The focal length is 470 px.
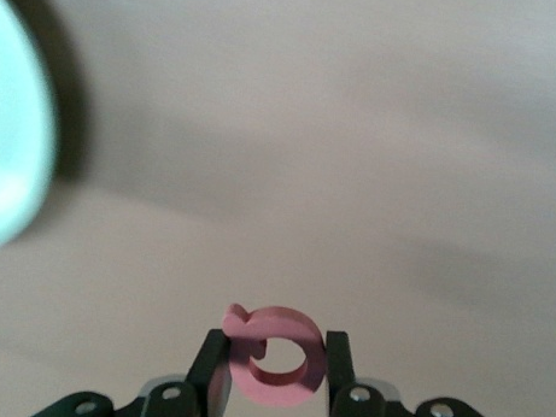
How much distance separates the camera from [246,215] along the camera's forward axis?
0.931ft

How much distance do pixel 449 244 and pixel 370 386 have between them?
0.17 metres

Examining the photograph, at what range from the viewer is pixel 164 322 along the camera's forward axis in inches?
12.88

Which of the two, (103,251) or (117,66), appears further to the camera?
(103,251)

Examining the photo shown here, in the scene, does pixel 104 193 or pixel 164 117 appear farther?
pixel 104 193

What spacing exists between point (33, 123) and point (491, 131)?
256 mm

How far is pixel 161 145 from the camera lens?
0.28 metres

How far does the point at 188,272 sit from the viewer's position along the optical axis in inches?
12.11

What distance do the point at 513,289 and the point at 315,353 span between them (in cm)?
18.1

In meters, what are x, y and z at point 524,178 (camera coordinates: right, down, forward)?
(0.135, -0.016, 0.248)

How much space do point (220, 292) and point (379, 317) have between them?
0.10m

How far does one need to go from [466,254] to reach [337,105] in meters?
0.12

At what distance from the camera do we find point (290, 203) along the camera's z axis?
27.6 cm

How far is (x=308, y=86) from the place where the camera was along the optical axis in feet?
0.81

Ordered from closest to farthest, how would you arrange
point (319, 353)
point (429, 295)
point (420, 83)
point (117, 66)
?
point (319, 353), point (420, 83), point (117, 66), point (429, 295)

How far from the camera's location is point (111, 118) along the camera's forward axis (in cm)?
27.3

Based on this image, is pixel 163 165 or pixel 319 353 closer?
pixel 319 353

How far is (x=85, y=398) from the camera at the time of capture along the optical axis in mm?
116

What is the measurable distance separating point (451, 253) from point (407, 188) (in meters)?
0.05

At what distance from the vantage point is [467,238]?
267mm

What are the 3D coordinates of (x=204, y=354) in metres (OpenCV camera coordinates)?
(-0.022, 0.044, 0.145)

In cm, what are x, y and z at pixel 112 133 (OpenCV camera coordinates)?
(-9.6, -4.4, 27.7)

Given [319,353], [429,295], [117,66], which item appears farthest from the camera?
[429,295]
